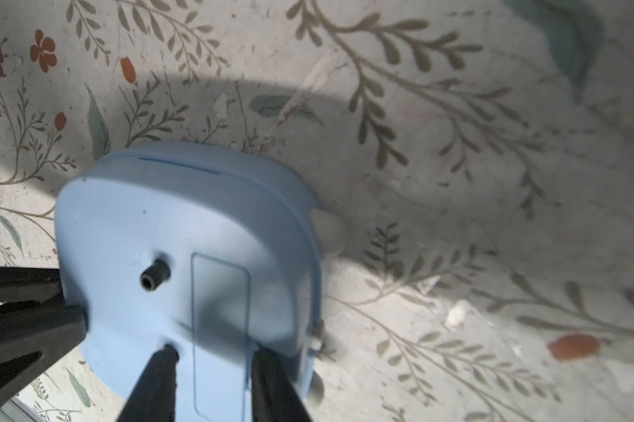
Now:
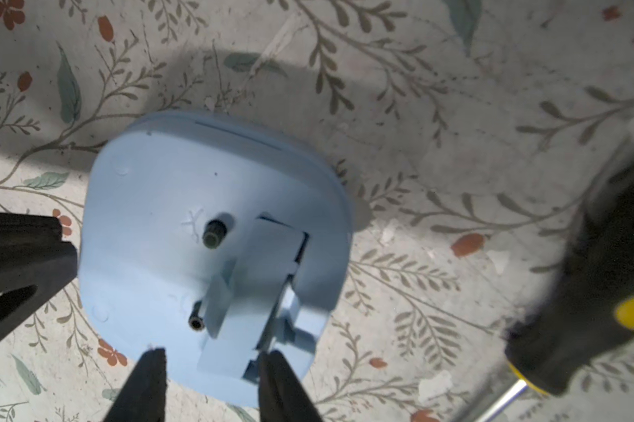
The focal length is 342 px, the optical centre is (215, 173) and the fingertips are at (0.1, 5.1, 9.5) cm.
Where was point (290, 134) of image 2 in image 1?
[326, 189]
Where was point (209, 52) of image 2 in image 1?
[232, 94]
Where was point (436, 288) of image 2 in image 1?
[524, 392]
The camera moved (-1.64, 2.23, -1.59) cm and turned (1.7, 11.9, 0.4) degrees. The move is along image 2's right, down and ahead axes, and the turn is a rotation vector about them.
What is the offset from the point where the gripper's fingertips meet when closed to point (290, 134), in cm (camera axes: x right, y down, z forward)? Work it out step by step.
Match in image 1: (326, 189)
Lens distortion: small
With the camera's turn undone = (326, 189) rotated by (-1.7, -11.9, -0.4) degrees = (252, 198)
Disparity in y = 198 - 134 = 64 px
Pixels from centre = 198 - 173 = 25 px
Depth = (focal length × move down - pixels from centre × move ahead) / disparity = (342 × 2.23 - 25 × (-1.59)) / 64 = (762.66 - (-39.75)) / 64 = 802.41 / 64 = 12.5 cm
Right of the camera = (x - centre x) × depth / focal length = (290 - 215) × 12.5 / 342 = 2.7 cm
Down from the camera = (y - centre y) × depth / focal length = (134 - 173) × 12.5 / 342 = -1.4 cm
From the fingertips = (right, down, depth) - fingertips = (2.7, -1.4, 12.5) - (0.1, 5.1, 9.5) = (2.6, -6.5, 3.0) cm
Between the fingers? no
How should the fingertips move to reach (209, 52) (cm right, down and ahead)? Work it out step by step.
Match in image 1: (232, 94)
Lens distortion: small
With the camera's turn undone = (232, 94) rotated by (-1.7, -11.9, -0.4) degrees = (160, 104)
Disparity in y = 104 - 52 = 52 px
Pixels from centre = 104 - 173 = -69 px
Depth = (focal length × move down - pixels from centre × move ahead) / disparity = (342 × 2.23 - (-69) × (-1.59)) / 52 = (762.66 - 109.71) / 52 = 652.95 / 52 = 12.6 cm
Right of the camera ≈ -0.2 cm
Down from the camera ≈ -4.2 cm
From the fingertips = (right, down, depth) - fingertips = (-0.2, -4.2, 12.6) - (0.1, 5.1, 9.5) = (-0.3, -9.3, 3.1) cm
Between the fingers? no
